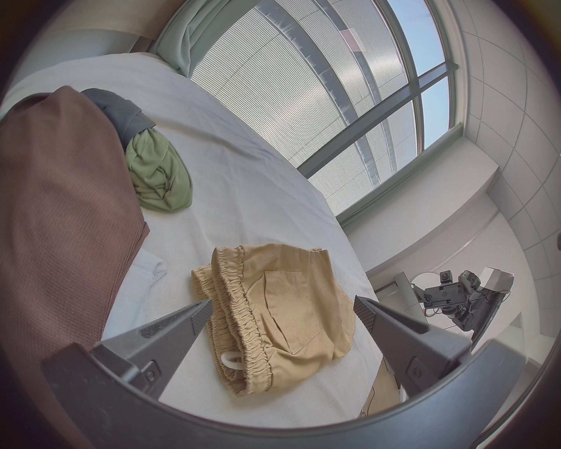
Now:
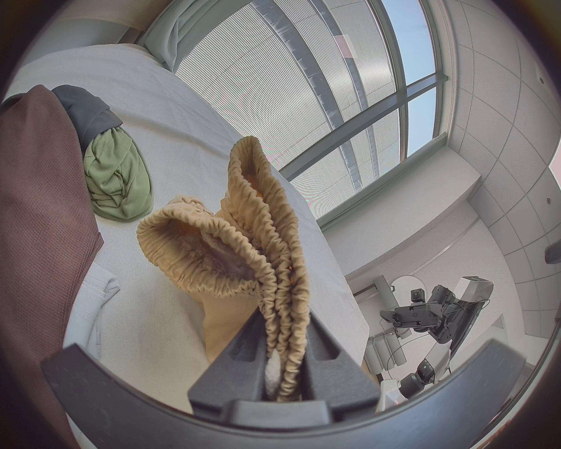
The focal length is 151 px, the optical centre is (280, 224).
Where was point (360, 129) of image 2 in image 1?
[375, 123]
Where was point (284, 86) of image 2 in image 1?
[297, 85]
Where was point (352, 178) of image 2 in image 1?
[370, 173]
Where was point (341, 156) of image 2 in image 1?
[357, 151]
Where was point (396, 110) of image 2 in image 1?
[410, 102]
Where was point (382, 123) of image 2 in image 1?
[396, 115]
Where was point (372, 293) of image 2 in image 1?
[392, 291]
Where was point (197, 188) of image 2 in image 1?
[228, 184]
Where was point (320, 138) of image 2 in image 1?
[336, 134]
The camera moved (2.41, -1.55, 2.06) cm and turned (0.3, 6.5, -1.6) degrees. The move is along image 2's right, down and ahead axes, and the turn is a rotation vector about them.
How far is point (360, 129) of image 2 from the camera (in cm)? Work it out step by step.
In image 1: (375, 123)
Lens distortion: too large to triangulate
Estimated depth: about 122.2 cm
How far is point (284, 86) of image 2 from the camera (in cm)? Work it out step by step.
In image 1: (297, 85)
Lens distortion: too large to triangulate
Estimated depth: about 86.0 cm
